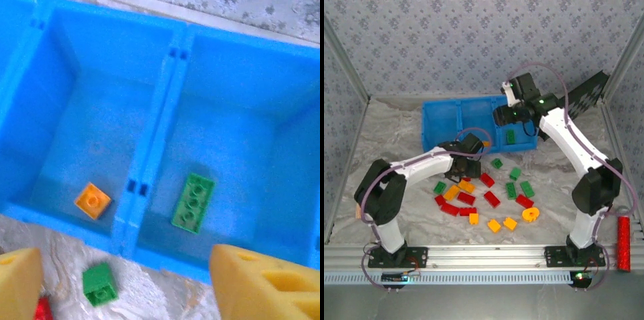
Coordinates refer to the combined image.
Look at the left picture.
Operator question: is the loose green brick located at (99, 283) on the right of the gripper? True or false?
False
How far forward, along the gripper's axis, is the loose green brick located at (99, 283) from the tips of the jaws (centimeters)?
13.0 centimeters
